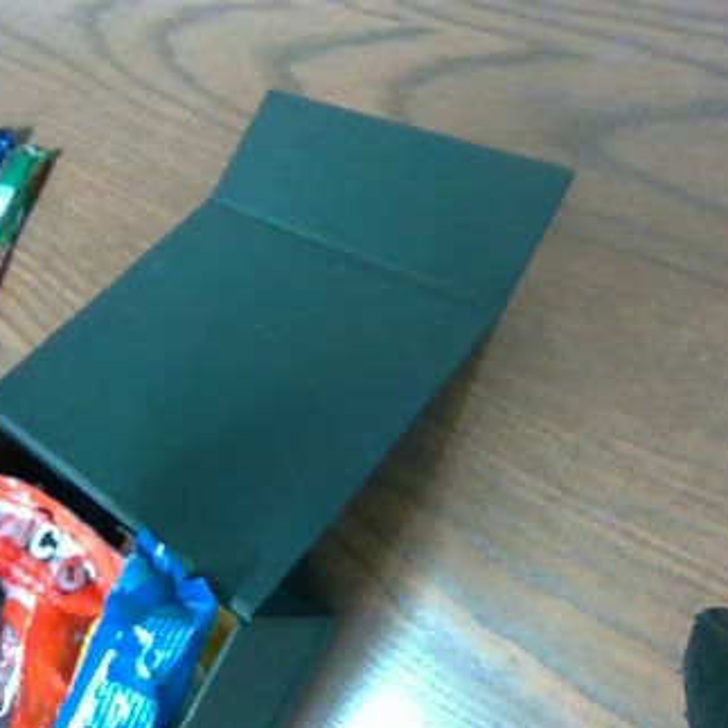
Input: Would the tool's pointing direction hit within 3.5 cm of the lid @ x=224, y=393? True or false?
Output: False
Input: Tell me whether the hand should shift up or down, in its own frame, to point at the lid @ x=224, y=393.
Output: down
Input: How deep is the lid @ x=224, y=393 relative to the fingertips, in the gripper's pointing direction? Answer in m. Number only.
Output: 0.251
